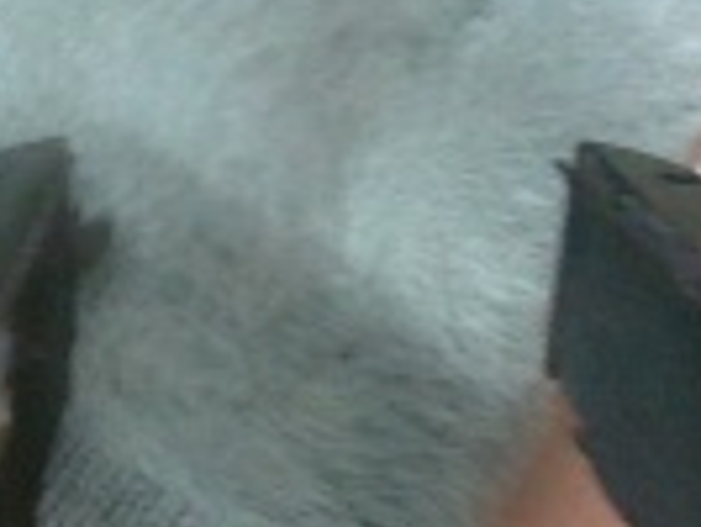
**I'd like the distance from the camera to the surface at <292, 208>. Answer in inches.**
4.3 inches

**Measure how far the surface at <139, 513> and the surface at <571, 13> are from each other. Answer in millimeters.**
67 millimeters

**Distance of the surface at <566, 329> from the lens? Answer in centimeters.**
9.9 centimeters

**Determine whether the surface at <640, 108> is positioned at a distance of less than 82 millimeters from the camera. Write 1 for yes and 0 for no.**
0

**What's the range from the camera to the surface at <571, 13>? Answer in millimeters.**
121 millimeters

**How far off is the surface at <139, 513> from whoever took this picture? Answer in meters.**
0.100 meters

